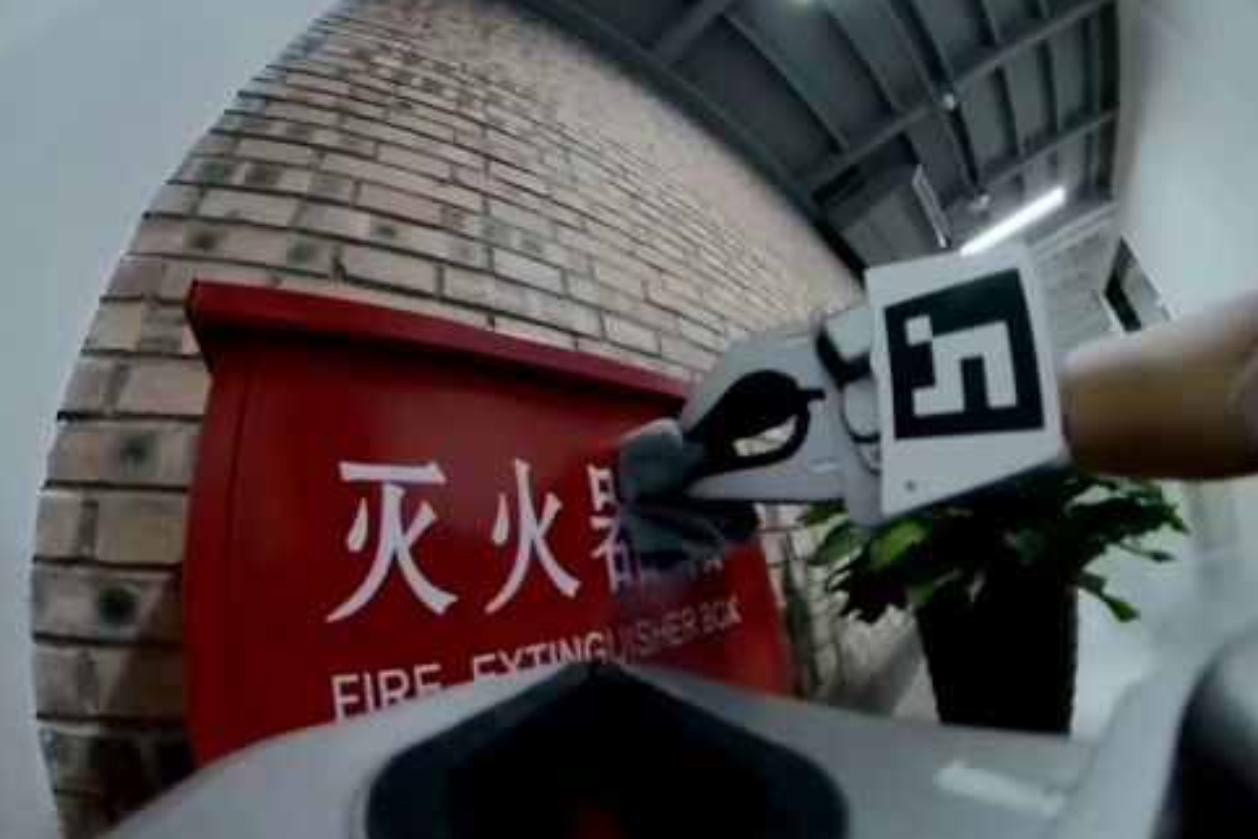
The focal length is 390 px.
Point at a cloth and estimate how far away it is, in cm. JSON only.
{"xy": [670, 530], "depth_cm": 20.9}
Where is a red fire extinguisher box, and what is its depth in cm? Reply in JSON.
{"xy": [405, 525], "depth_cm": 14.6}
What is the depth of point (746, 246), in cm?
111.1
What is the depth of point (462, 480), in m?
0.17
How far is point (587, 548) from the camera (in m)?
0.19
